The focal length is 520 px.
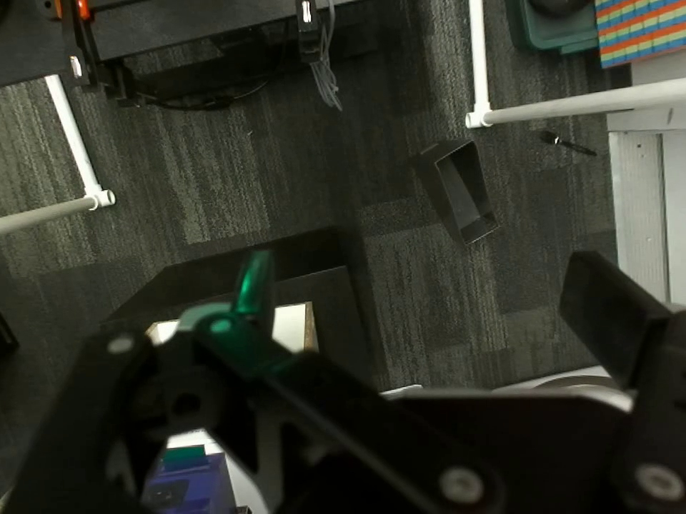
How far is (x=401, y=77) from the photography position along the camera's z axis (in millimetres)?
1303

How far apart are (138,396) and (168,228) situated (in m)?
1.310

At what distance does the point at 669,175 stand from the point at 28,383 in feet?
5.822

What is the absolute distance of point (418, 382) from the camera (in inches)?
57.32

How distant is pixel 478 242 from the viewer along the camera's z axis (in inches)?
55.11

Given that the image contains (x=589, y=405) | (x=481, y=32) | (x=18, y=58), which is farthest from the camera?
(x=481, y=32)

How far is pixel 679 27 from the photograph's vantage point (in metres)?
1.017

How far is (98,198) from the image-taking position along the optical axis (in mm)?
1275

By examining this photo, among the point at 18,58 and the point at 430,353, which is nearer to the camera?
the point at 18,58

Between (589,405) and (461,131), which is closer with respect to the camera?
(589,405)

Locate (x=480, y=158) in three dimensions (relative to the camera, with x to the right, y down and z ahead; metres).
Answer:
(0.352, -0.254, 1.362)

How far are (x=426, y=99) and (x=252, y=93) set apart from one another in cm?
43.4

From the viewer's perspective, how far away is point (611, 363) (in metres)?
0.133

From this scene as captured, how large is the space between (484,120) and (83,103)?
98.1 cm

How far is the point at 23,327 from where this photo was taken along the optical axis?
4.444 ft

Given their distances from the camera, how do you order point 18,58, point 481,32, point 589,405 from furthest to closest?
point 481,32, point 18,58, point 589,405

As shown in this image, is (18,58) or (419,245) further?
(419,245)

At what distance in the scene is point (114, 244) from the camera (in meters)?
1.334

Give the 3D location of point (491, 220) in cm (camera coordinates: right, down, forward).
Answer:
(38.2, -9.5, 136.3)

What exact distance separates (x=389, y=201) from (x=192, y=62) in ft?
1.955

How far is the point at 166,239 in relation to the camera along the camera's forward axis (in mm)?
1342

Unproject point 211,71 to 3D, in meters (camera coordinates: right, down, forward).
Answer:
(-0.317, -0.445, 1.250)

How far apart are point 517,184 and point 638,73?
37.3cm
